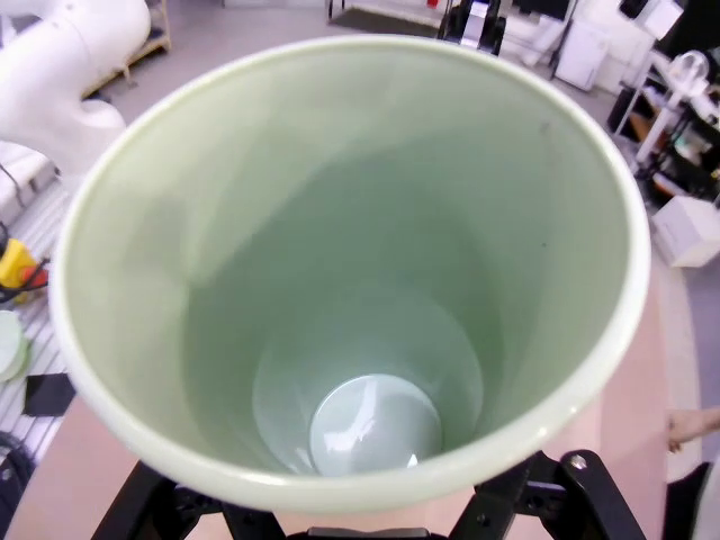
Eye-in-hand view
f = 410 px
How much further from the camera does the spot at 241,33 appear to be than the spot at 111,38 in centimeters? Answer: 239.9 cm
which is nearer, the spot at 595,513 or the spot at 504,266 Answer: the spot at 595,513
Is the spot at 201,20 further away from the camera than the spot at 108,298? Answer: yes
